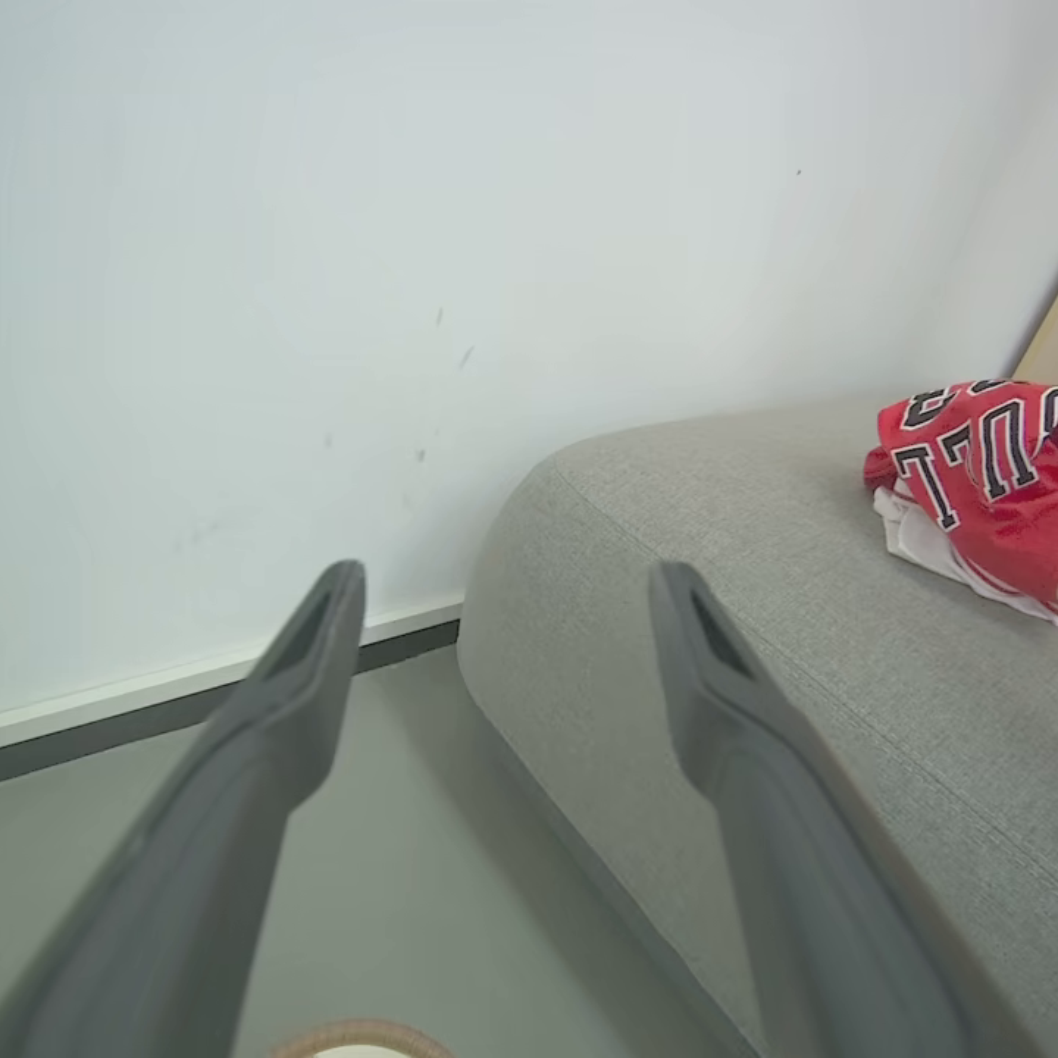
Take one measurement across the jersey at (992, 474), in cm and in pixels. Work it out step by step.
Physical span: about 13.7 cm
Endpoints: (970, 382), (1022, 595)
Span in the image = sqrt((1022 - 970)^2 + (595 - 382)^2) = 219 px
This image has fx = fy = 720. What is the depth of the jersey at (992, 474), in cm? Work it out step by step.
Distance from the camera = focal length * physical span / span in the image = 720 * 13.7 / 219 = 45.0 cm
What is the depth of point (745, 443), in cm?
57.9
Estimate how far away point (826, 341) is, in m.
0.931
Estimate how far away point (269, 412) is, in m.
0.541
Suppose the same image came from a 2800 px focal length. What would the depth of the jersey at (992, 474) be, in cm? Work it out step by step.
Distance from the camera = focal length * physical span / span in the image = 2800 * 13.7 / 219 = 175.2 cm
